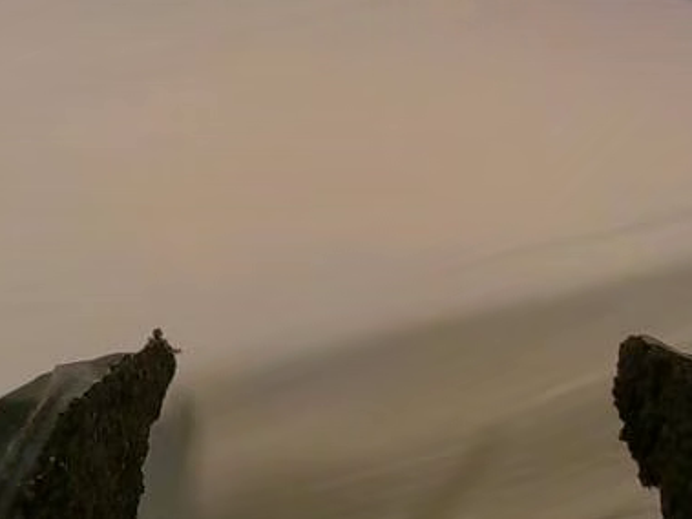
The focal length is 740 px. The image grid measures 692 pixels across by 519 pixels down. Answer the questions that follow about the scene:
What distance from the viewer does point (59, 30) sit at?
17.0 cm

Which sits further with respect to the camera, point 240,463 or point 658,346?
point 240,463

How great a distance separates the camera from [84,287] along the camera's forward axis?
0.14m

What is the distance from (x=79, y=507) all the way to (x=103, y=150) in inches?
3.83

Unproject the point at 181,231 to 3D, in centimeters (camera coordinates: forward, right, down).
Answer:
(15.0, -3.3, -0.6)

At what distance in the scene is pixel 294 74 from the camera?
0.17m

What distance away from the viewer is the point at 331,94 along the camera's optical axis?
168 millimetres

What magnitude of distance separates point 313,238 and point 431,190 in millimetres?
28

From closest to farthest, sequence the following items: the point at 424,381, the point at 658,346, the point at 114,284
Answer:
the point at 658,346
the point at 114,284
the point at 424,381

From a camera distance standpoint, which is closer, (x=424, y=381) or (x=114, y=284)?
(x=114, y=284)

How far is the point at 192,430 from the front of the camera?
0.503ft

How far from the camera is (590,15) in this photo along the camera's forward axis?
180 millimetres

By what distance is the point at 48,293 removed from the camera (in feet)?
0.46

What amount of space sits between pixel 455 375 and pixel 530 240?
1.38 inches

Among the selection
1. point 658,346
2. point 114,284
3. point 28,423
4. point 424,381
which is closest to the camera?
point 28,423

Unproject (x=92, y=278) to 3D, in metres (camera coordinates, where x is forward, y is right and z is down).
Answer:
(0.144, -0.050, 0.004)

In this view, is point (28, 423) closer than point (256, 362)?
Yes

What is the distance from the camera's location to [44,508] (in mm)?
67

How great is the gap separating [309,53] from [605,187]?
7.3cm

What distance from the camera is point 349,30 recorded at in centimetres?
17.6

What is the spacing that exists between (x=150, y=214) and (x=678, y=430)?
104mm

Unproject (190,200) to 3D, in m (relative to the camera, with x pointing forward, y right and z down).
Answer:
(0.153, -0.032, -0.012)

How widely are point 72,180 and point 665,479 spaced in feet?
0.40
